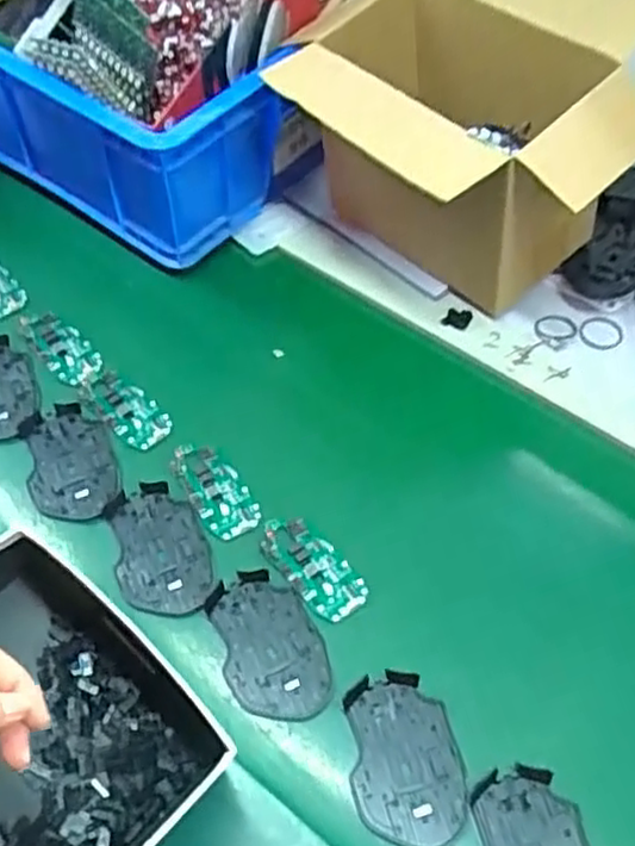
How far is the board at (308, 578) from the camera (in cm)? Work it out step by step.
Edge pixels: (271, 520), (352, 614)
Actual size ≈ 9.6 cm
Size in the image = √((352 - 271)² + (614 - 520)²) = 124 px
Focal length ≈ 820 px
Distance from the camera = focal length × actual size / size in the image = 820 × 9.6 / 124 = 63.5 cm
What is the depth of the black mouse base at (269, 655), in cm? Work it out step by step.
Edge pixels: (249, 571), (292, 722)
Actual size ≈ 11.6 cm
Size in the image = √((292 - 249)² + (722 - 571)²) = 157 px
Distance from the camera = focal length × actual size / size in the image = 820 × 11.6 / 157 = 60.6 cm
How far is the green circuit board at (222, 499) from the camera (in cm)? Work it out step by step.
Edge pixels: (187, 446), (241, 536)
Actual size ≈ 8.6 cm
Size in the image = √((241 - 187)² + (536 - 446)²) = 105 px
Distance from the camera = focal length × actual size / size in the image = 820 × 8.6 / 105 = 67.2 cm
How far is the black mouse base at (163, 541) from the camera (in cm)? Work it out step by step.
Edge pixels: (165, 482), (165, 616)
Actual size ≈ 10.7 cm
Size in the image = 616 - 482 = 134 px
Distance from the camera = focal length × actual size / size in the image = 820 × 10.7 / 134 = 65.5 cm
